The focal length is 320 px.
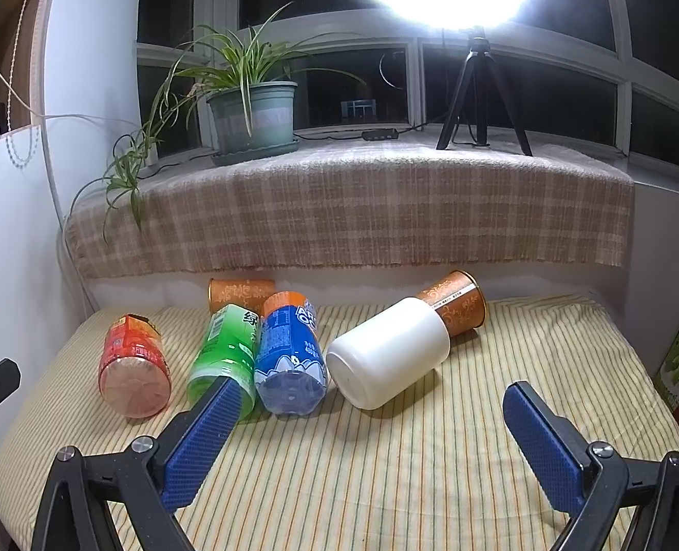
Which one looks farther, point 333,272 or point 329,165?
point 333,272

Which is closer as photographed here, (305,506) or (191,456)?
(191,456)

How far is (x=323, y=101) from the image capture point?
104.4cm

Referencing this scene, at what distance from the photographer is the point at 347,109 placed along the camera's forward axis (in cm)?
104.8

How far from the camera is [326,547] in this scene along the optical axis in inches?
6.38

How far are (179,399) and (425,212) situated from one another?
14.01 inches

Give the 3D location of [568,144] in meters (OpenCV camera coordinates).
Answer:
(0.864, -0.518, 0.901)

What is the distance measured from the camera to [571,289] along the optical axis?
37.9 cm

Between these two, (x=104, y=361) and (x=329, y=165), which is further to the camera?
(x=329, y=165)

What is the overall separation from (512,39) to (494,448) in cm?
122.4

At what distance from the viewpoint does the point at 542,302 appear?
0.37 meters

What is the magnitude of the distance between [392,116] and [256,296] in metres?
0.93

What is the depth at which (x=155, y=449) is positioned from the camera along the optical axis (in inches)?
2.59

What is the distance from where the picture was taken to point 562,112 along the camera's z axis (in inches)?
34.25

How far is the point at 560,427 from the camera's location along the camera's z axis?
67mm

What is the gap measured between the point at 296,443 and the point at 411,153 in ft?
1.11

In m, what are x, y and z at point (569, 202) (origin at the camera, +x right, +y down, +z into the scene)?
(0.289, -0.096, 0.316)

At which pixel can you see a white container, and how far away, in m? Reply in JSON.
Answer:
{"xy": [388, 358], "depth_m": 0.251}
